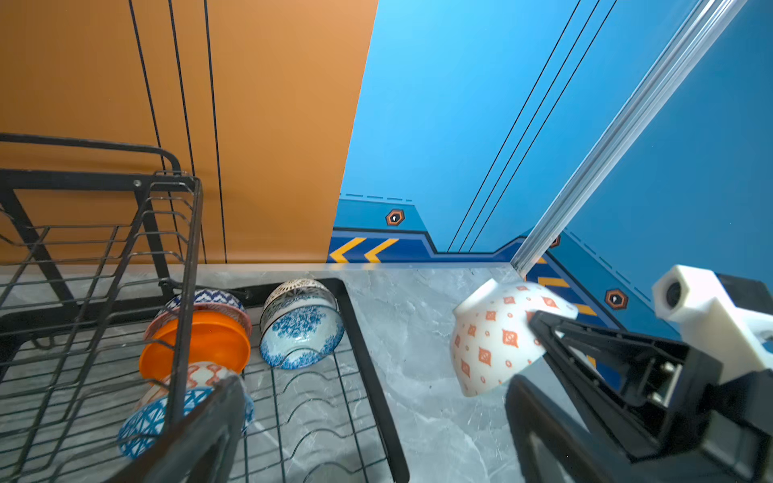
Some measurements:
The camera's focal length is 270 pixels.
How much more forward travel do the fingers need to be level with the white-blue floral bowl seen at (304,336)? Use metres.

The approach-axis offset between the TCP and the white-blue floral bowl seen at (304,336) is 0.260 m.

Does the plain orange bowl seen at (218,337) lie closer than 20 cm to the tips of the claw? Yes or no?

no

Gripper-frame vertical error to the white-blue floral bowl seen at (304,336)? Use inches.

The gripper's vertical error to the white-blue floral bowl seen at (304,336), expressed in its own frame, is 9.4 in down.

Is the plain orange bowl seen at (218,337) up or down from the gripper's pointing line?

In the end effector's frame, the vertical direction toward the plain orange bowl seen at (218,337) is down.

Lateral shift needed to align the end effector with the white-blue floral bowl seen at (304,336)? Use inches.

The horizontal offset in the image from the tool tip to the white-blue floral bowl seen at (304,336) is 4.4 in left.

